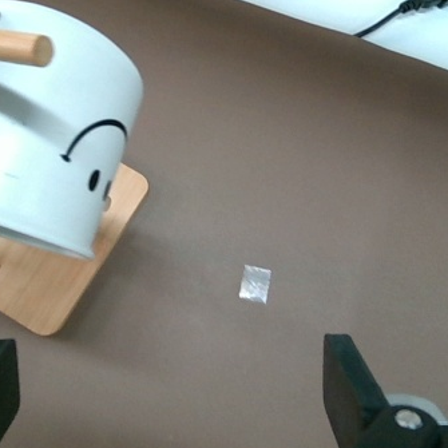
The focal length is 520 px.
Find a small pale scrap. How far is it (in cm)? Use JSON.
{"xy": [257, 277], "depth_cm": 46.0}
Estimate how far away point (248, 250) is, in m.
0.468
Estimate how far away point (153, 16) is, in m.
0.544
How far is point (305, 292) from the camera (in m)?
0.460
